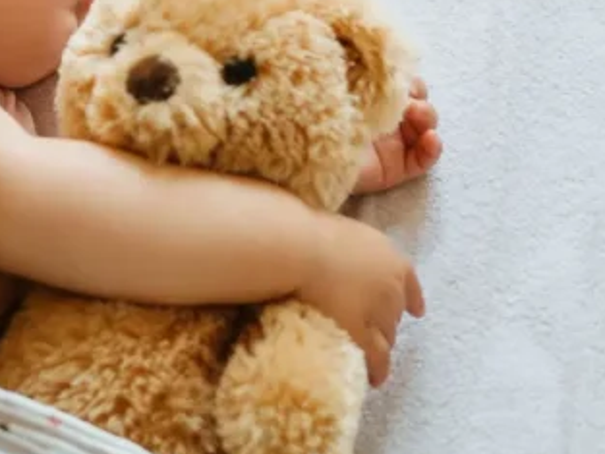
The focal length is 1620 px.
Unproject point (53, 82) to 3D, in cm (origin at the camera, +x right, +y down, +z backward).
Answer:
(-16, -9, -105)

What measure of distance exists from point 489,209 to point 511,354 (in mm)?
96

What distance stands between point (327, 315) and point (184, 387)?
91 mm

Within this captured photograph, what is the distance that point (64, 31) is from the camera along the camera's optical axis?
39.4 inches

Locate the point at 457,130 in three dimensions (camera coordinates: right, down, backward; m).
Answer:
(0.10, -0.06, -1.01)

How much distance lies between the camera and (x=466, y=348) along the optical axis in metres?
0.94

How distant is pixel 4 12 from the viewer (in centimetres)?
98

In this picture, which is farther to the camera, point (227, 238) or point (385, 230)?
point (385, 230)

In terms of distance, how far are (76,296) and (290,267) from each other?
12cm

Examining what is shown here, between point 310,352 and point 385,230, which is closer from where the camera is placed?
point 310,352

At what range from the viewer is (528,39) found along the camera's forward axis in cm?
103

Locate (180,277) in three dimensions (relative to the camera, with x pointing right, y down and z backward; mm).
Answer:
(-63, 26, -839)

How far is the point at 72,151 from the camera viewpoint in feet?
2.78

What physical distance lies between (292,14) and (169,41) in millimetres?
64

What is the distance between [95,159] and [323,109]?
12 centimetres

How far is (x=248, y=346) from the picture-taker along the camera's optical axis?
84 cm

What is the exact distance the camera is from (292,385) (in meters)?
0.80

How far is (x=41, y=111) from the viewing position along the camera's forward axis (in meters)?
1.04

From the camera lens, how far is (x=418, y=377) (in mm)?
930

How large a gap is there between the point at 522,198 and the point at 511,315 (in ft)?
0.26
